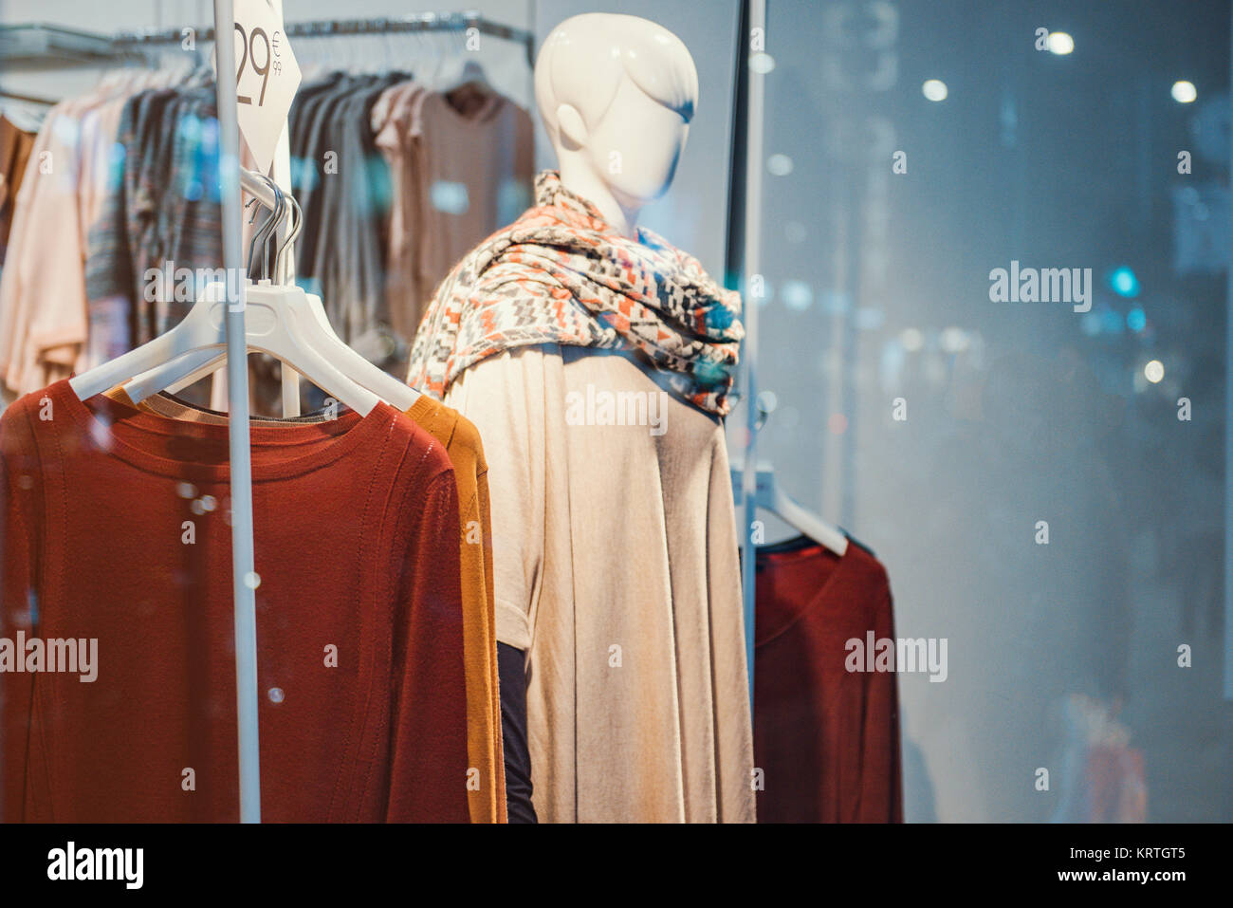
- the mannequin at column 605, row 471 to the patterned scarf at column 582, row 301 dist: 0.21 meters
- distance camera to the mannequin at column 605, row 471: 1.93 meters
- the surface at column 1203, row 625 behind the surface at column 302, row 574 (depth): 0.38 meters
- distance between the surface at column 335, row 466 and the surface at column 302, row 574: 0.14 meters
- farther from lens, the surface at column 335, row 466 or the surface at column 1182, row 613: the surface at column 1182, row 613
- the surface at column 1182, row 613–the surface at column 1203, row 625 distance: 0.04 meters
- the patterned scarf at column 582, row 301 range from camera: 1.89 meters
